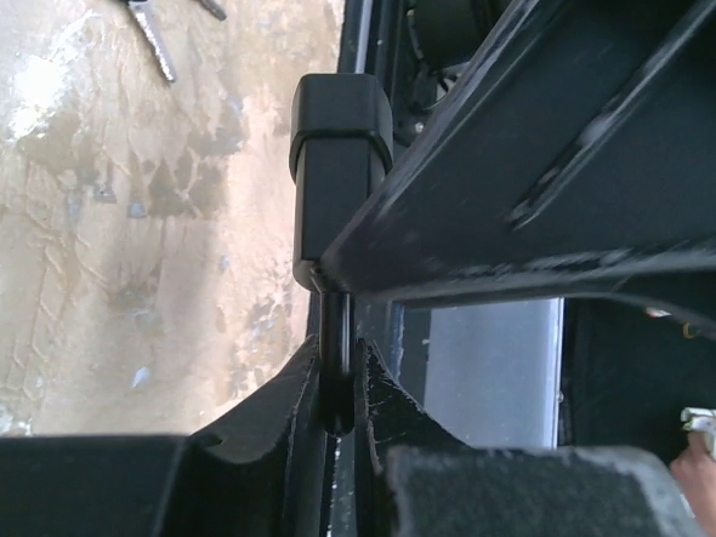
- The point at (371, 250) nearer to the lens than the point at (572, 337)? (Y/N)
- Y
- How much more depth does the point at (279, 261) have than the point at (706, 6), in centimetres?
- approx. 21.6 centimetres
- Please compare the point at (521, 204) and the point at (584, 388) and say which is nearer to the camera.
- the point at (521, 204)
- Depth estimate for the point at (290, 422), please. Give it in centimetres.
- approx. 8.0 centimetres
